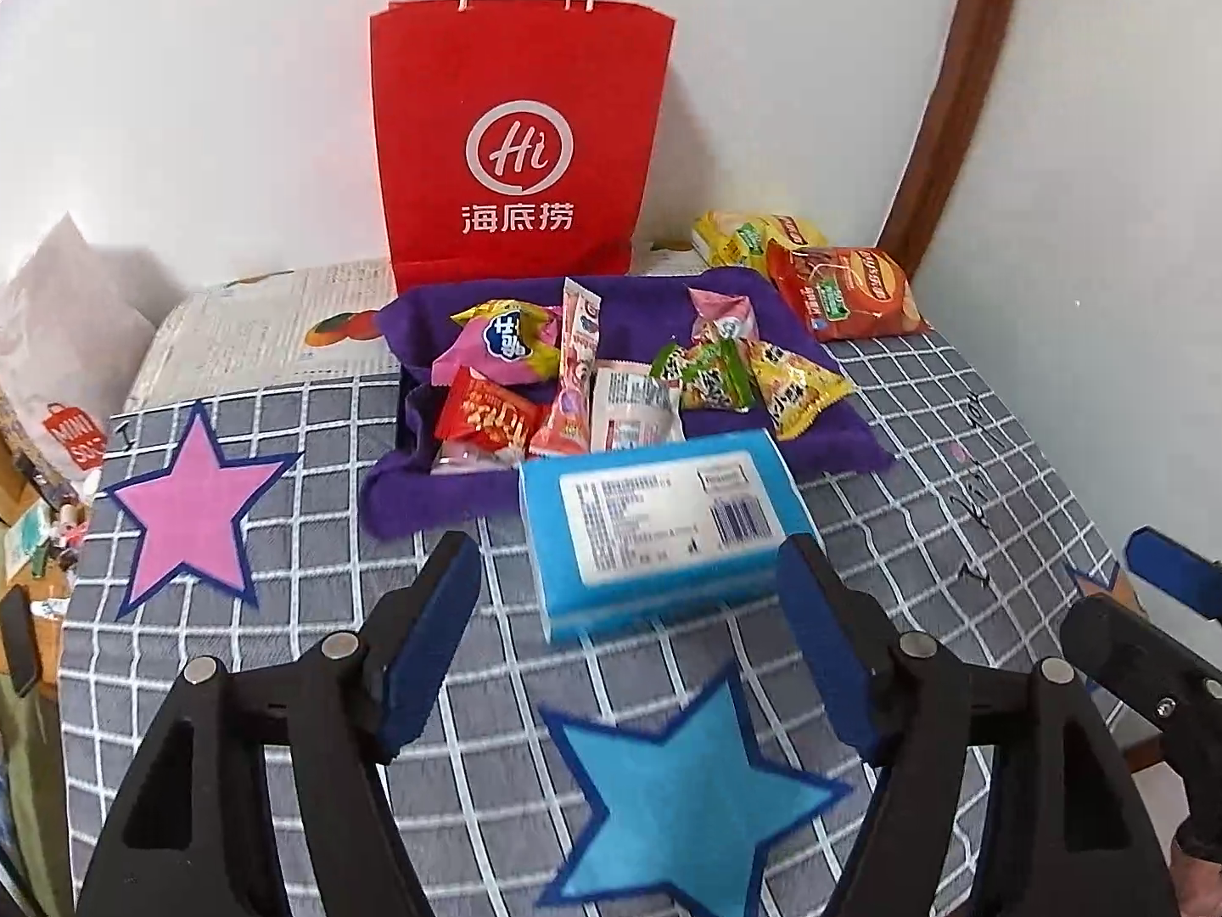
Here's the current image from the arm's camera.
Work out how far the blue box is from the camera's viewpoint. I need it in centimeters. 26.2 centimeters
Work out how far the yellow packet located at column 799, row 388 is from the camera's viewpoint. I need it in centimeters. 37.9 centimeters
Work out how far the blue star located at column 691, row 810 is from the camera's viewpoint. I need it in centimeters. 20.3 centimeters
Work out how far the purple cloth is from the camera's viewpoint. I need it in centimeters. 46.5 centimeters
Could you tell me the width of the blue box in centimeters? 9.5 centimeters
